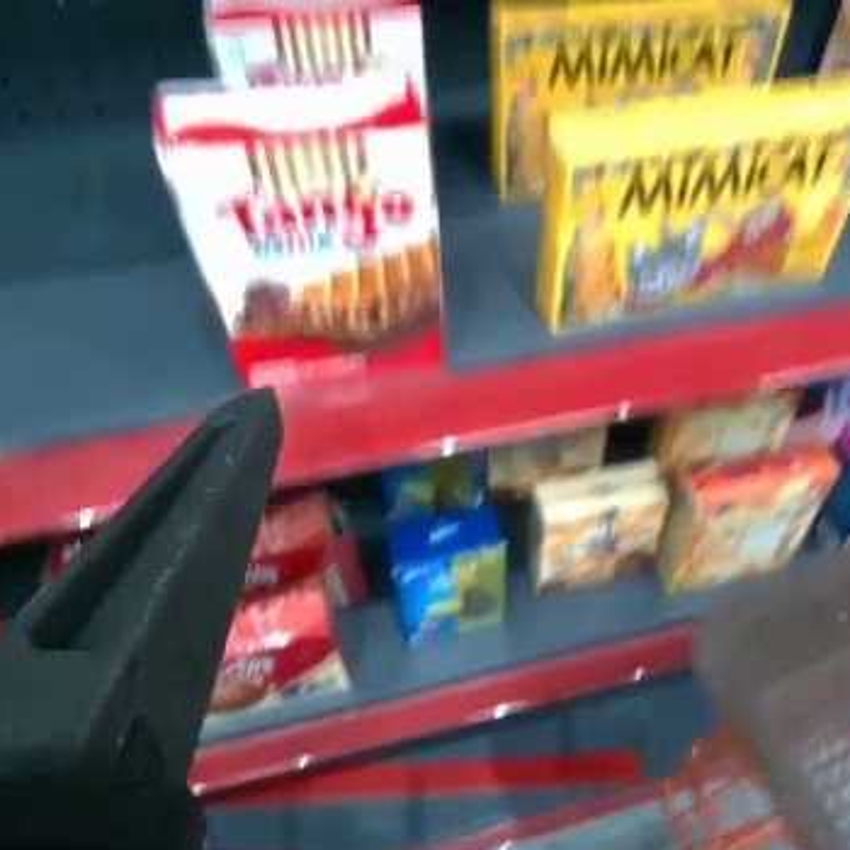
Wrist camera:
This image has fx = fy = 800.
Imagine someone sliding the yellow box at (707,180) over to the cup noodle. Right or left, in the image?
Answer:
Left.
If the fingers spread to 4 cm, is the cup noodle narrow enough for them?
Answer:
No.
